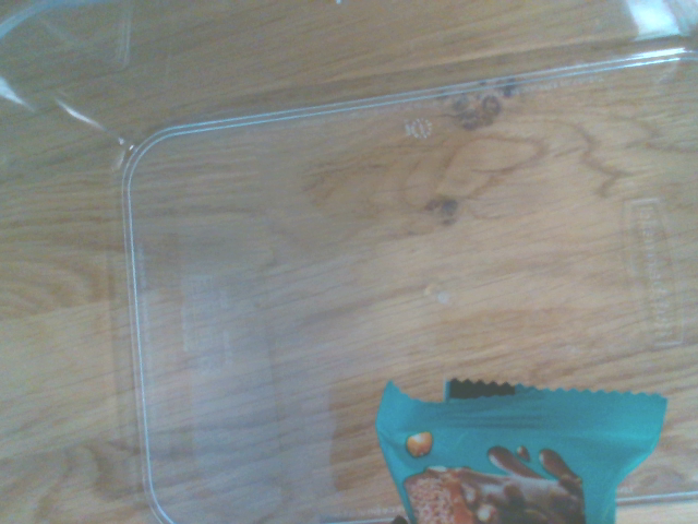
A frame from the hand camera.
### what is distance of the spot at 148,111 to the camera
25.1 centimeters

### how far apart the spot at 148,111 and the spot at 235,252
6.6 centimeters

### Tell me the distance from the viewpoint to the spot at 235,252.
23.5 centimeters

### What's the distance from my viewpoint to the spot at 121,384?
23.5 centimeters

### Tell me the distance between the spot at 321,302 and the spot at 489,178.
7.2 centimeters

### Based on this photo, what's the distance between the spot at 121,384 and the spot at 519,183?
15.5 centimeters

